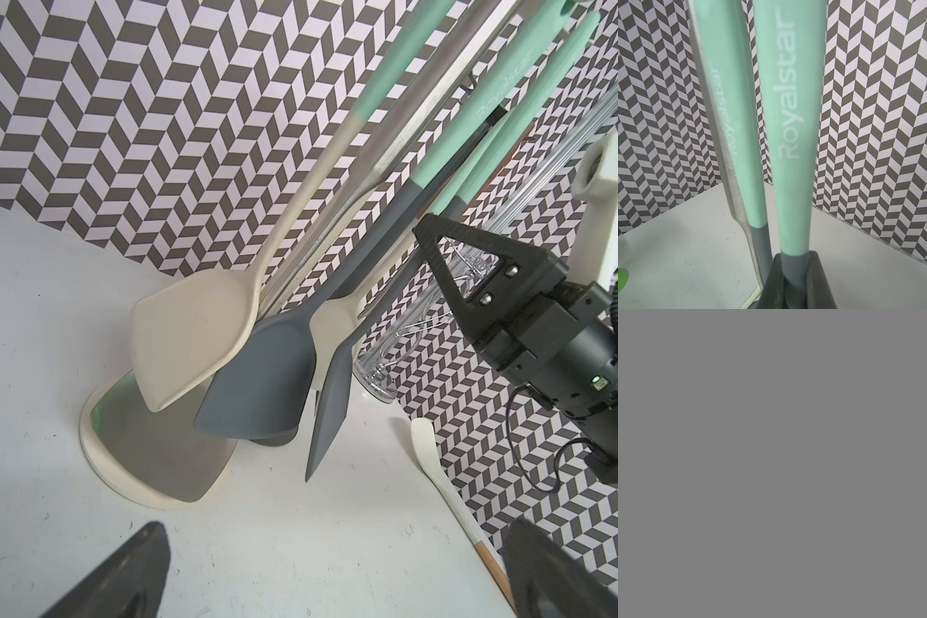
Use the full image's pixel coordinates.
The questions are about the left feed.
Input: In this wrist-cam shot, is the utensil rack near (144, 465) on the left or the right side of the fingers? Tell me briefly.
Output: left
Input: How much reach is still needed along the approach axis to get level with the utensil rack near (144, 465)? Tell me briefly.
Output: Estimated 5.3 inches.
